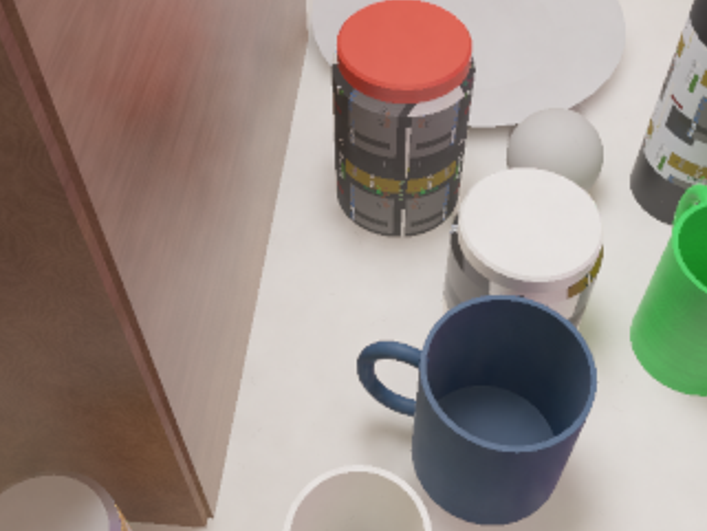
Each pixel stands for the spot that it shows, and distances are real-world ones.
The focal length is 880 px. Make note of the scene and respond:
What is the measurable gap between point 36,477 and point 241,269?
17.5 cm

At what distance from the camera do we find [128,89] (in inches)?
11.72

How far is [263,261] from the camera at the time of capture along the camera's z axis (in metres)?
0.594

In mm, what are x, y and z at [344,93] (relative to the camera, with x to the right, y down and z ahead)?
(-5, -102, 520)

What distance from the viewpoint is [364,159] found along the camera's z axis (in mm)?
550

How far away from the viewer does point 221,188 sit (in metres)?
0.450

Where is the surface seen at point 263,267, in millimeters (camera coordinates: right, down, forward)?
(-61, 1, 596)

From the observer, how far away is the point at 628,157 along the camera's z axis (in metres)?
0.652

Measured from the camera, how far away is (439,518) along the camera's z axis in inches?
19.57

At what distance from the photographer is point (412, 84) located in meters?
0.496

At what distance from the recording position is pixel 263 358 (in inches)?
21.95

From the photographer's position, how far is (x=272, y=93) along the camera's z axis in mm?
577

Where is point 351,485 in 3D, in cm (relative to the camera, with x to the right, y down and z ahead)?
(-0.1, 10.7, 43.3)
